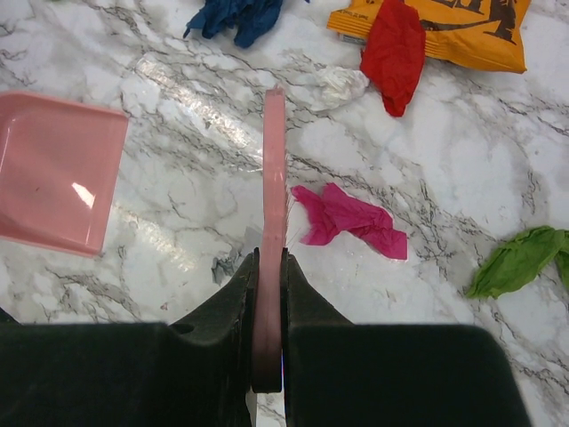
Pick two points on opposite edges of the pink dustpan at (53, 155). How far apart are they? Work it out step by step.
Real span ≈ 14.7 cm
Edges: (35, 245), (65, 100)
Apparent span = √((65 − 35)² + (245 − 100)²) = 148 px
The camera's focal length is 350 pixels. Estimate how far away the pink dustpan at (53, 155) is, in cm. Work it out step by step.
Distance from the camera = focal length × real span / apparent span = 350 × 14.7 / 148 = 34.8 cm
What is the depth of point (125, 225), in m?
0.343
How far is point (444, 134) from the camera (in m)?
0.332
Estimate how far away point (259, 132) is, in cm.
33.9
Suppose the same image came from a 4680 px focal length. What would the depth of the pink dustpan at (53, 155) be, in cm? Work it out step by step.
Distance from the camera = focal length × real span / apparent span = 4680 × 14.7 / 148 = 464.8 cm
